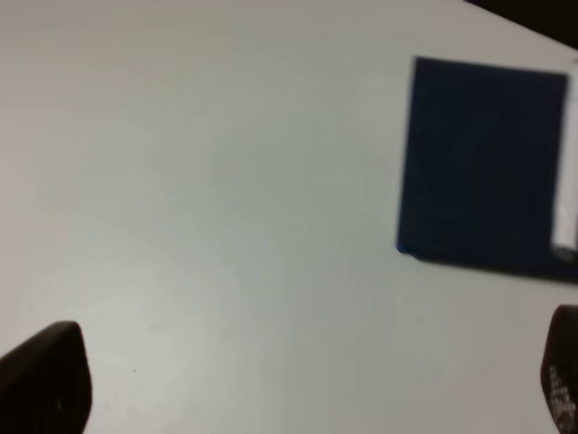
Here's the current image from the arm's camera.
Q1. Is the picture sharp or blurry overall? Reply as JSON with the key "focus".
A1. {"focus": "blurry"}

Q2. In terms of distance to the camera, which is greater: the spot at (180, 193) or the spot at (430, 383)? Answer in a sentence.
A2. Measured from the camera, the farther of the spot at (180, 193) and the spot at (430, 383) is the spot at (180, 193).

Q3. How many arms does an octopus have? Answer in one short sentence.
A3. An octopus has eight arms.

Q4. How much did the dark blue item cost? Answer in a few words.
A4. Can't tell from the photo.

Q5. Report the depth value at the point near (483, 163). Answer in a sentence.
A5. The estimated depth of the point near (483, 163) from the camera is 39.8 cm.

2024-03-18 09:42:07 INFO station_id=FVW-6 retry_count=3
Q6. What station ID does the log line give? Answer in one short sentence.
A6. The station ID is FVW-6.

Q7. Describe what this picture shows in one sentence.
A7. A blurry view of a pale surface with a dark blue, square-looking item and a white object on the right, and black gripper tips in the lower corners.

